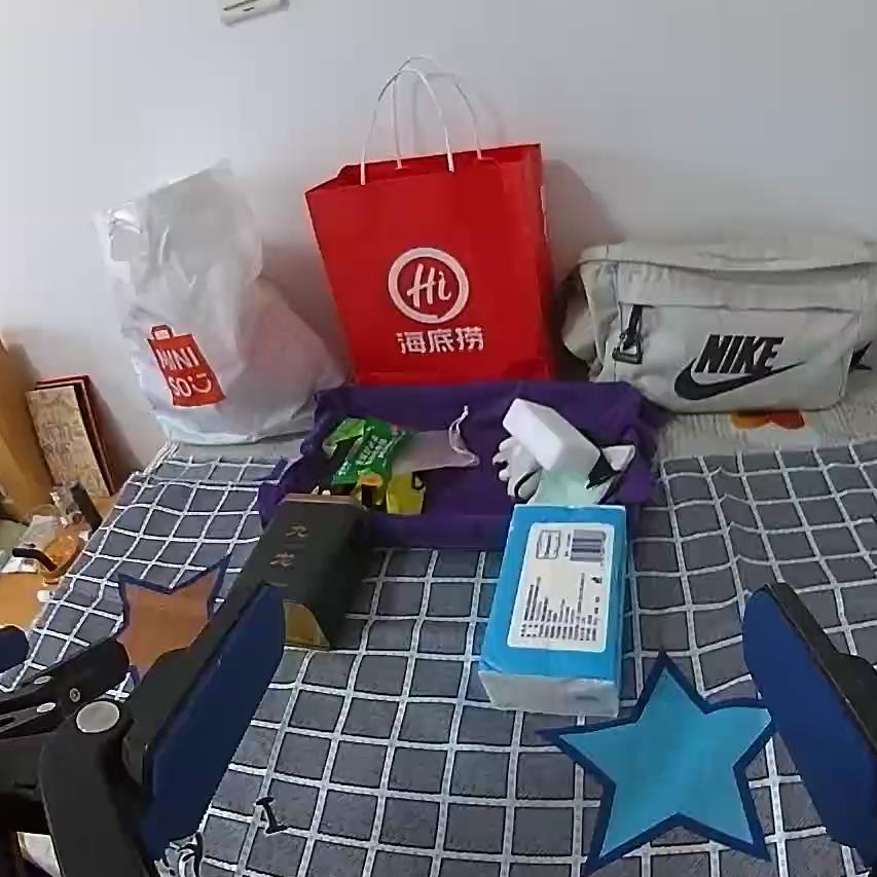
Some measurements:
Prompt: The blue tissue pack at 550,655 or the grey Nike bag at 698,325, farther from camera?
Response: the grey Nike bag

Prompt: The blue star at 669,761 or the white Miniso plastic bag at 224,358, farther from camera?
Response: the white Miniso plastic bag

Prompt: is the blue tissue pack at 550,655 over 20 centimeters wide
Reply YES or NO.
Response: NO

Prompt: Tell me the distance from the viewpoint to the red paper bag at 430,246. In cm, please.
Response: 61.8 centimeters

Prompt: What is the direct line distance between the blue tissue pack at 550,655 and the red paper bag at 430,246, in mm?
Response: 413 millimeters

